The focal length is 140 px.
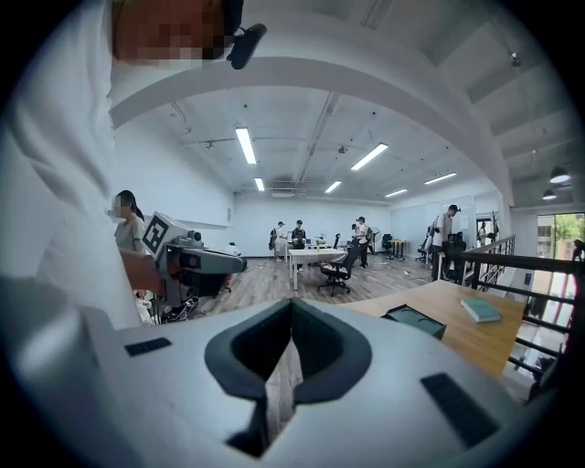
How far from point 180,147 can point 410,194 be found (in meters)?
8.27

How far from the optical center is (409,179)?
4.77 metres

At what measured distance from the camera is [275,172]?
15.165ft

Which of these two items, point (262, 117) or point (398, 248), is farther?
point (398, 248)

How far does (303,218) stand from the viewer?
5877mm

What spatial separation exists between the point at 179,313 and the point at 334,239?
5724mm

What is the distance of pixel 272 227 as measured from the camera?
5.82 metres

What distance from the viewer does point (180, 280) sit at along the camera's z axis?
19.1 centimetres

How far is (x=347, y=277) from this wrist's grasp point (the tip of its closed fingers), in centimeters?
274.9

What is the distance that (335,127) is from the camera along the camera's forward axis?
8.677ft

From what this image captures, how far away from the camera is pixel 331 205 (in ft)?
19.54

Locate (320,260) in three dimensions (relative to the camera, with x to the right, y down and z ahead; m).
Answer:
(0.598, 0.619, 2.790)

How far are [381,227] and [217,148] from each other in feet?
24.03

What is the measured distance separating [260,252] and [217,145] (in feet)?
14.02

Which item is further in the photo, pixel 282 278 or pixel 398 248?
pixel 398 248

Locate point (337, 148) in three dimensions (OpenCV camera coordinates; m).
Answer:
(1.301, -2.336, 3.432)

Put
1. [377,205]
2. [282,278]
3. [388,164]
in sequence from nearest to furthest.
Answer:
[282,278]
[388,164]
[377,205]

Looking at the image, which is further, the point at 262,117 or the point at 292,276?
the point at 292,276

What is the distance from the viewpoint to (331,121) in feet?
8.06

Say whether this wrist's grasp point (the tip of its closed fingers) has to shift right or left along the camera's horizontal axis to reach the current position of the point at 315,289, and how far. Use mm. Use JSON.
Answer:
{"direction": "right", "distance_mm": 515}

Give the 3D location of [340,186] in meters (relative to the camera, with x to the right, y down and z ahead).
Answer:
(2.186, -1.987, 5.803)

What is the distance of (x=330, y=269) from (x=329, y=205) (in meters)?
3.98

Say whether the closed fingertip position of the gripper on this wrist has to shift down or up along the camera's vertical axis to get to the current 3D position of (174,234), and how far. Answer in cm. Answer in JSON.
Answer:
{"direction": "up", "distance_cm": 4.8}

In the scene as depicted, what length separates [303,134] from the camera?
276.6 cm

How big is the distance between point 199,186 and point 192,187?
33.0 cm

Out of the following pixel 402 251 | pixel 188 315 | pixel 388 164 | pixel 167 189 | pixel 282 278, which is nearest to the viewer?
pixel 188 315

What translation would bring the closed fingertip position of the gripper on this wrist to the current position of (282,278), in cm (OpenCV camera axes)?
(-21.9, 116.7, 333.8)
